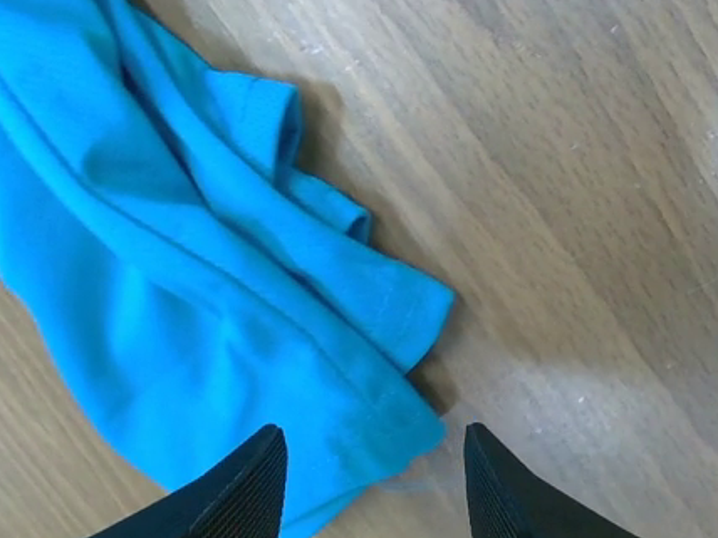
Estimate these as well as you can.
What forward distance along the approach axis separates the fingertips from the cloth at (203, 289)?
around 2.8 cm

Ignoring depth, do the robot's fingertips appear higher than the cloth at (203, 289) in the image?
no

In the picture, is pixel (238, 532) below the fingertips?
yes

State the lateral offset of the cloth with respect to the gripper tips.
left: 3.9 cm

